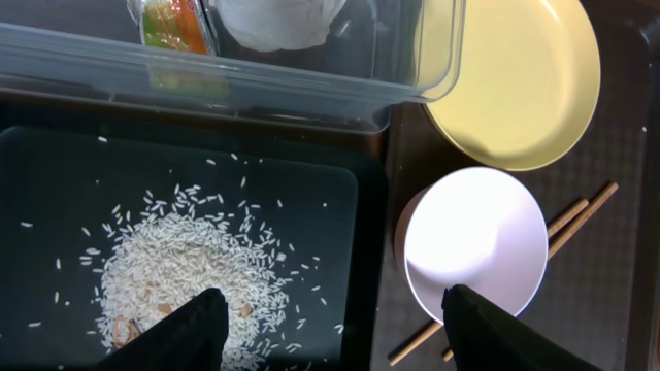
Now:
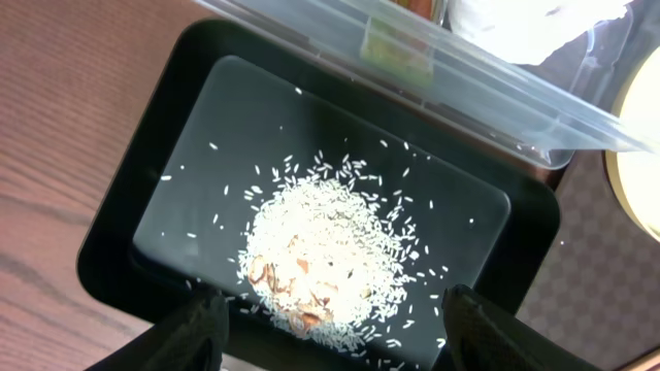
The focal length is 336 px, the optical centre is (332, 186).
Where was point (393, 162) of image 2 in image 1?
[227, 176]
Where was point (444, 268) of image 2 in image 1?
[316, 258]
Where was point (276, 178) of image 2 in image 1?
[111, 233]
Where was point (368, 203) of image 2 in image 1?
[216, 224]
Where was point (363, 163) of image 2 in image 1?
[196, 187]
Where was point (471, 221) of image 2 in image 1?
[325, 205]
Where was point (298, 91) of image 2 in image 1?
[102, 139]
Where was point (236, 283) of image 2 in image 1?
[106, 354]
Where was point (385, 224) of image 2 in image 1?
[240, 237]
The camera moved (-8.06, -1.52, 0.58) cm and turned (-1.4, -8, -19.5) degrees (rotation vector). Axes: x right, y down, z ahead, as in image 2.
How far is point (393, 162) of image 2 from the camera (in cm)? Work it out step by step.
Same point in image 1: (227, 176)
Lens distortion: small
Corrected for the turn = (227, 176) rotated by (1.4, 8, 19.5) degrees = (286, 143)
Disparity in x = 286 - 393 = -107 px
Pixels from centre = 286 - 332 = -46 px
Depth = (focal length * move right - pixels from centre * move ahead) / disparity = (336 * (-8.06) - (-46) * 0.58) / (-107) = (-2708.16 - (-26.68)) / (-107) = -2681.48 / (-107) = 25.1 cm
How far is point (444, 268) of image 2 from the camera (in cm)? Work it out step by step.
Same point in image 1: (316, 258)
Lens distortion: small
Corrected for the turn = (316, 258) rotated by (1.4, 8, 19.5) degrees = (340, 248)
Disparity in x = 340 - 444 = -104 px
Pixels from centre = 340 - 332 = 8 px
Depth = (focal length * move right - pixels from centre * move ahead) / disparity = (336 * (-8.06) - 8 * 0.58) / (-104) = (-2708.16 - 4.64) / (-104) = -2712.8 / (-104) = 26.1 cm
